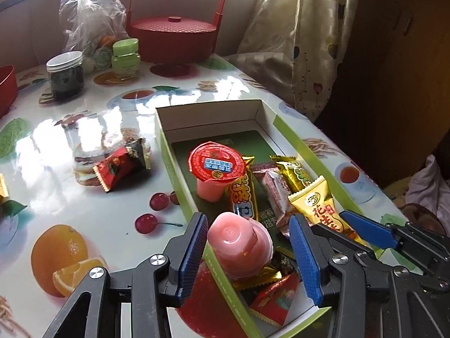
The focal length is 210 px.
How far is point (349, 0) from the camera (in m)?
0.48
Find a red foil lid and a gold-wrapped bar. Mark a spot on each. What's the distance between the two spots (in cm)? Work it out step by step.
Red foil lid: pixel (215, 170), depth ≈ 16.8 cm
Gold-wrapped bar: pixel (245, 195), depth ≈ 18.4 cm
Difference in the image plane ≈ 3.2 cm
Depth difference = 18.4 - 16.8 = 1.6 cm
Distance = √(difference in the image plane² + depth difference²) = √(3.2² + 1.6²) = 3.6 cm
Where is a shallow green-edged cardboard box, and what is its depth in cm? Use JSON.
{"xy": [285, 125], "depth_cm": 26.0}
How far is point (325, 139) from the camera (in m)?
0.33
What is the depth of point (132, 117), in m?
0.25
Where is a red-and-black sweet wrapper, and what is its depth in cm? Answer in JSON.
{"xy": [119, 167], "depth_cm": 17.8}
